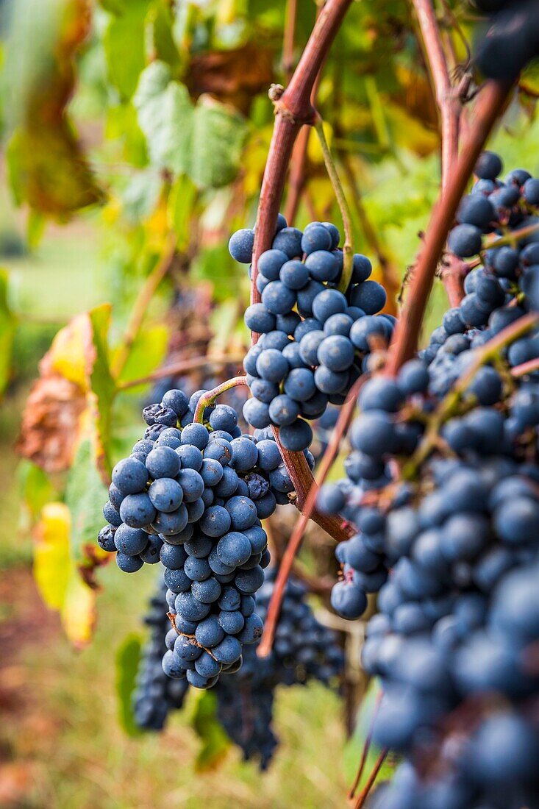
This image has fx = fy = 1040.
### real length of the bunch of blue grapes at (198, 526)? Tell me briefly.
Best guess, 9.9 centimetres.

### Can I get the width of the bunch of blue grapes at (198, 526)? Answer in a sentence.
That'd be about 6.4 centimetres.

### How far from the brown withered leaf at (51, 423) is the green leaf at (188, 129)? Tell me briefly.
Best guess: 17.5 centimetres.

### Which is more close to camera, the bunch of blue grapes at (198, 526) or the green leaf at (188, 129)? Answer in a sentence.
It looks like the bunch of blue grapes is nearer.

